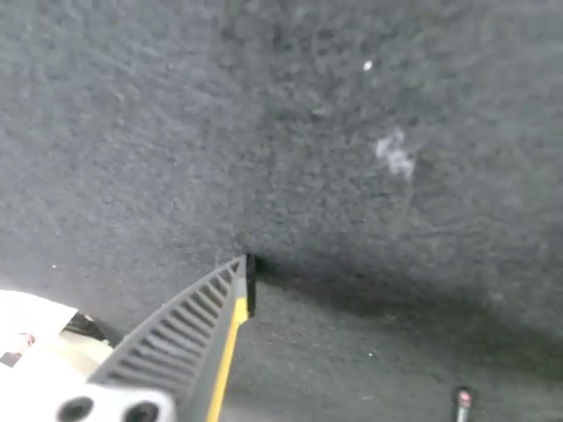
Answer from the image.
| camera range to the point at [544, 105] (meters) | 0.068 |
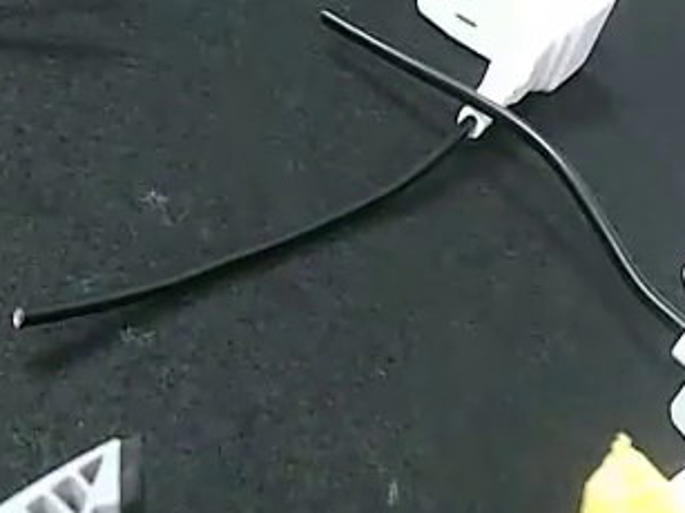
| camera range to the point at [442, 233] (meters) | 0.250 |
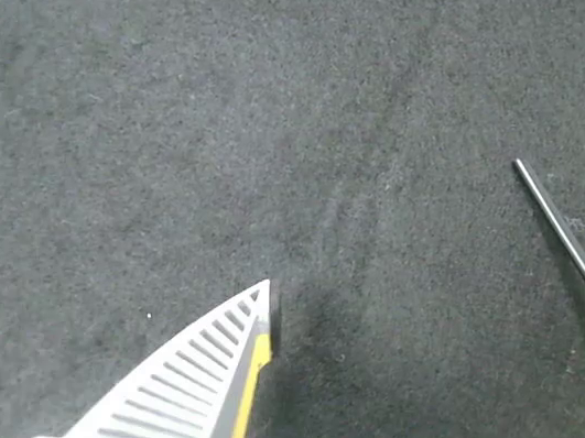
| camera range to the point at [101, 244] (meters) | 0.150 |
